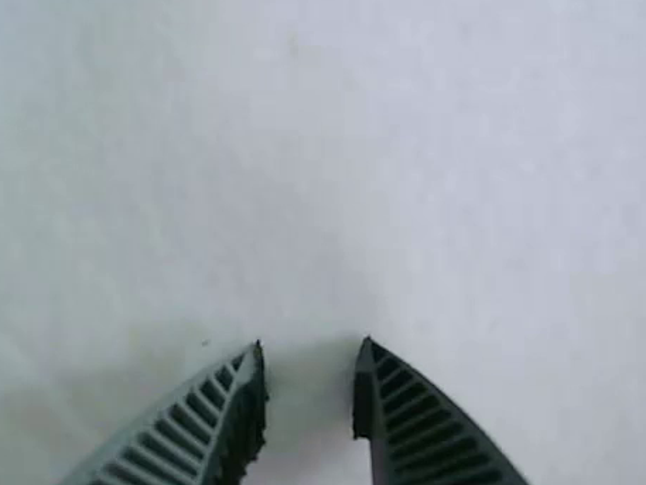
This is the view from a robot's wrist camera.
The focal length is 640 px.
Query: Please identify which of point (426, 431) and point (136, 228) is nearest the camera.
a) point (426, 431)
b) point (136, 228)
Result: a
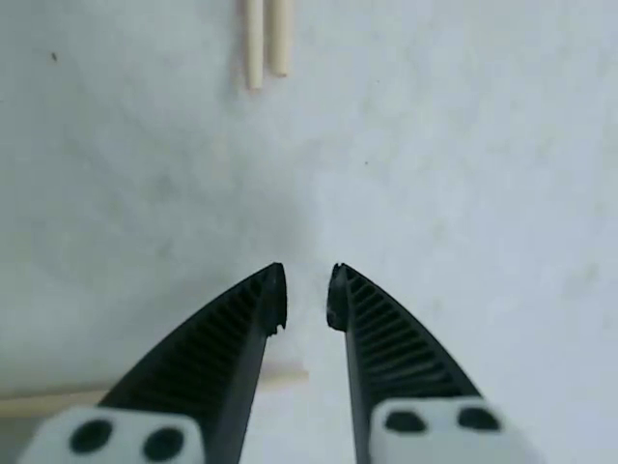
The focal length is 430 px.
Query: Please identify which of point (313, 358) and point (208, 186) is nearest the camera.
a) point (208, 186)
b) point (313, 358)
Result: a
